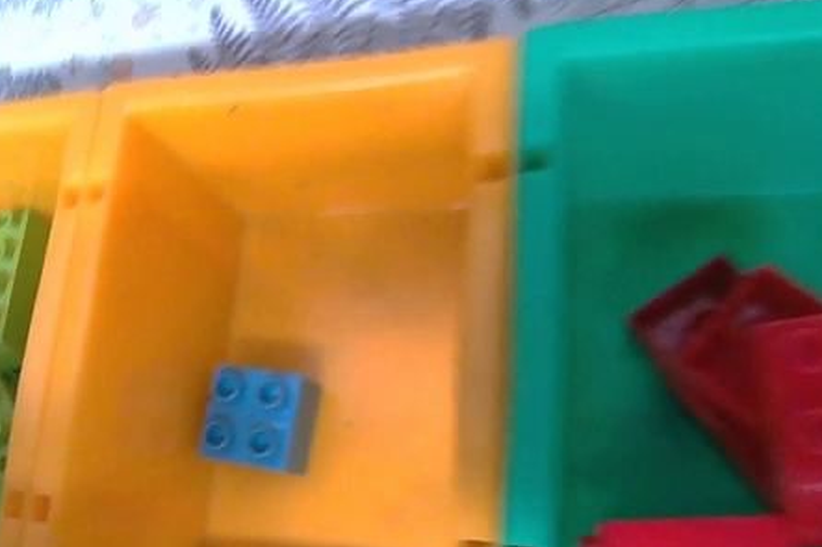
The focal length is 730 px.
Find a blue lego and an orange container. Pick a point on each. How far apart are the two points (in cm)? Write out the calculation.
Blue lego: at (258, 423), depth ≈ 23.4 cm
Orange container: at (308, 217), depth ≈ 26.8 cm
Difference in the image plane ≈ 7.4 cm
Depth difference = 26.8 - 23.4 = 3.4 cm
Total distance = √(difference in the image plane² + depth difference²) = √(7.4² + 3.4²) = 8.1 cm
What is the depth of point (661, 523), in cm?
15.7
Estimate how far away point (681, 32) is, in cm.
15.9
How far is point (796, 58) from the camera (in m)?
0.16
